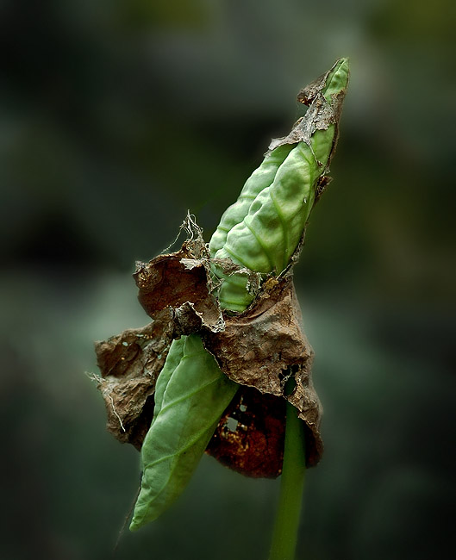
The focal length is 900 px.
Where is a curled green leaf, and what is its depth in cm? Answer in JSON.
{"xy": [283, 193], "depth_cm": 14.4}
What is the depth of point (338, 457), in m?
0.194
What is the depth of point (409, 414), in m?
0.194
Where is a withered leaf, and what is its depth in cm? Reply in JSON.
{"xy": [271, 353], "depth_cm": 14.4}
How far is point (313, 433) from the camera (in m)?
0.152
